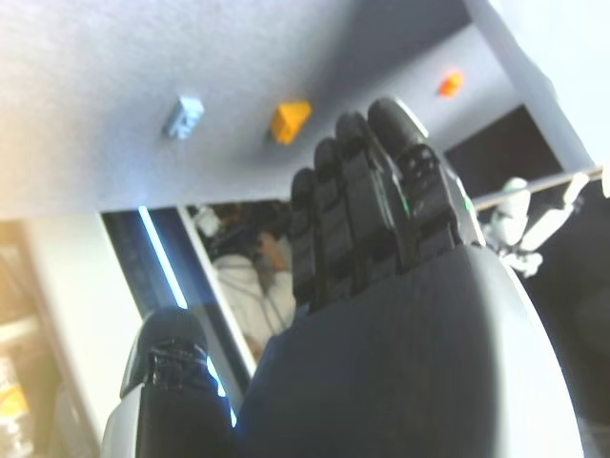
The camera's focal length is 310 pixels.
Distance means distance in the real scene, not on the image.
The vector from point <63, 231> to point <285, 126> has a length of 42.2 centimeters.
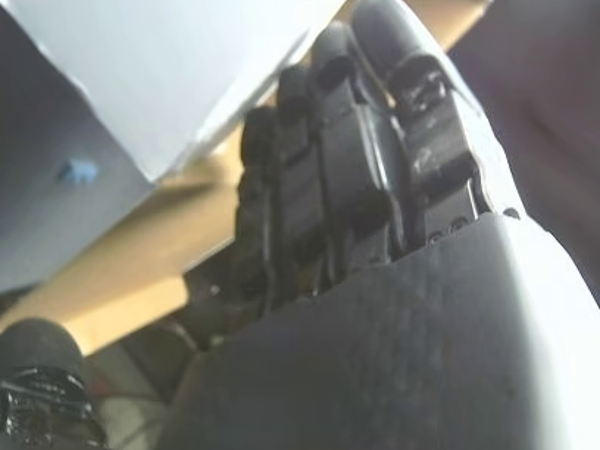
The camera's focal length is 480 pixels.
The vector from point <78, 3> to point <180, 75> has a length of 4.6 centimeters.
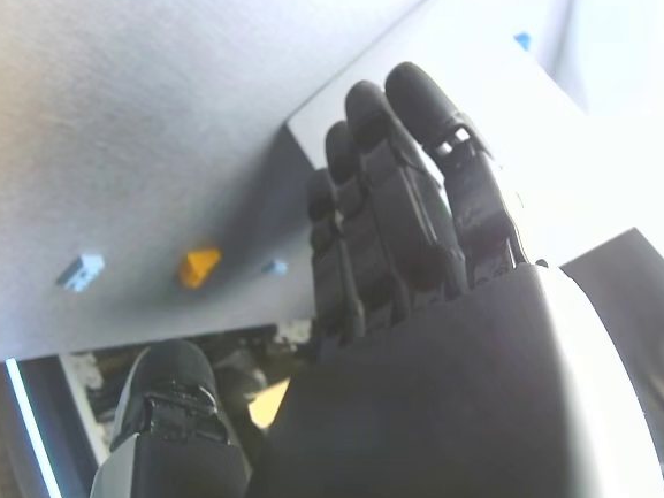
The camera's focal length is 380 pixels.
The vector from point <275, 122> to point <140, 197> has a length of 10.4 centimeters.
